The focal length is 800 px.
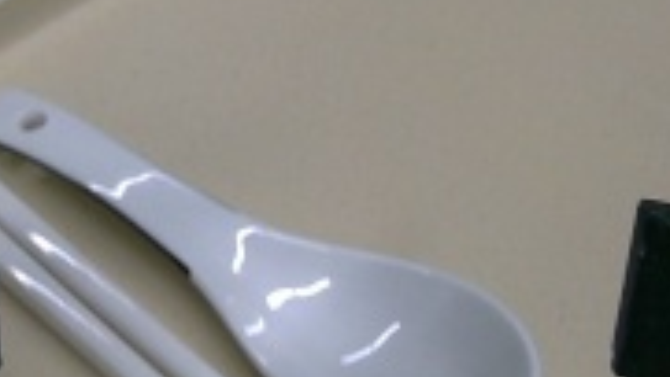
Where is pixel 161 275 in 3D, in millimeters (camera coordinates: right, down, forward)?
(-38, 19, 172)

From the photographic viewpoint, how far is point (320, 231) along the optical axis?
19.0cm

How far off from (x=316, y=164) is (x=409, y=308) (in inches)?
1.89

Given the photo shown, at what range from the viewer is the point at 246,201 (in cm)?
18.9

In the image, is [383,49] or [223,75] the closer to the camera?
[223,75]

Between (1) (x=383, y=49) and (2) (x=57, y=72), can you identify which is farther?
(1) (x=383, y=49)

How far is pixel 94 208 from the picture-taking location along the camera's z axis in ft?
0.579

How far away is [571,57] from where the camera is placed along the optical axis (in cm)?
25.2

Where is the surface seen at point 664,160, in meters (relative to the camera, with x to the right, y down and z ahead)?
(0.090, -0.008, 0.235)

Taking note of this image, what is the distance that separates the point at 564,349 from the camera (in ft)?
0.621

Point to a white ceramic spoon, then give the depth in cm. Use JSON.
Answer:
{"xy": [286, 304], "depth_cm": 16.7}

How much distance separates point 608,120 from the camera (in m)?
0.240

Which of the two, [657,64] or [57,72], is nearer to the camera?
[57,72]

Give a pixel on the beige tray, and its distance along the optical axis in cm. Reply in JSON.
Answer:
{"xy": [653, 27], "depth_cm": 27.1}

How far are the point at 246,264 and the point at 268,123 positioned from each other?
0.161ft

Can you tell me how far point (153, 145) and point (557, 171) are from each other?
0.350 feet

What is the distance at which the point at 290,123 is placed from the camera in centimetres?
20.7

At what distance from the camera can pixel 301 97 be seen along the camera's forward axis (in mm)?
213

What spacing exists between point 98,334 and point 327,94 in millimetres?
92
